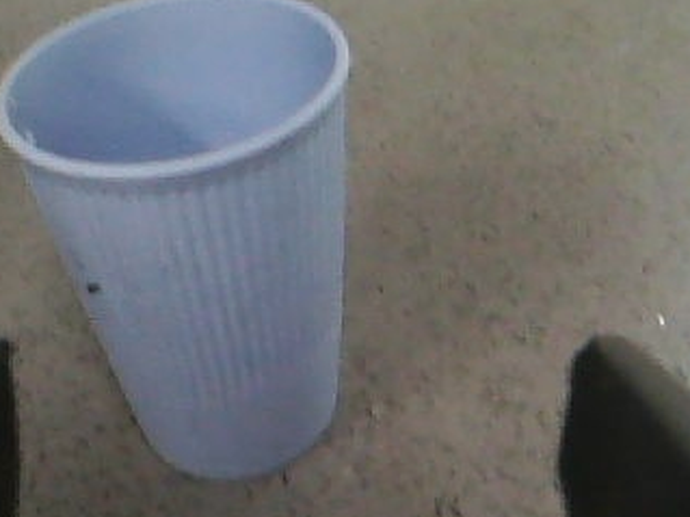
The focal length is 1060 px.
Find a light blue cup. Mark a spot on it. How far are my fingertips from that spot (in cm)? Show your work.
Where the fingertips would meet: at (310, 416), depth ≈ 11.7 cm
Light blue cup: at (174, 124), depth ≈ 29.5 cm
Ahead = object depth - fingertip depth = 29.5 - 11.7 = 17.8 cm
Right of the fingertips ≈ -3.7 cm
Down from the fingertips ≈ -3.3 cm
Total distance = √(ahead² + right² + down²) = √(17.8² + (-3.7)² + (-3.3)²) = 18.5 cm
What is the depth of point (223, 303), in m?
0.243
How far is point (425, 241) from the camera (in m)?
0.351
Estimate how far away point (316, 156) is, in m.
0.237
